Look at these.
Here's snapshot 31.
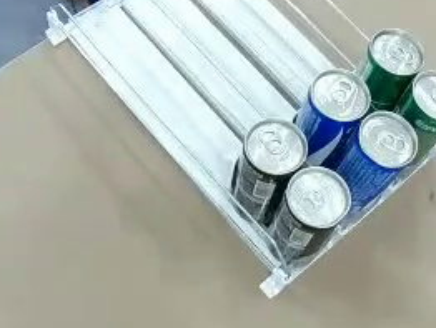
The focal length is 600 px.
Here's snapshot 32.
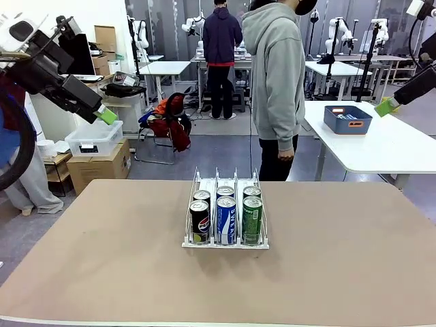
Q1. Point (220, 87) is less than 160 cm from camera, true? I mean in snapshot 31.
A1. Yes.

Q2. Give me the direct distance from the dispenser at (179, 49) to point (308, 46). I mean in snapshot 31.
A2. 14.7 cm.

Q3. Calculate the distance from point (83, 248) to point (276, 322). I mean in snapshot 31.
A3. 19.5 cm.

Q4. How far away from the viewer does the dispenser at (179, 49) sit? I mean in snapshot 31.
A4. 65.3 cm.

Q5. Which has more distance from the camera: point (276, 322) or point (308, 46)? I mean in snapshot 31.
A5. Point (308, 46).

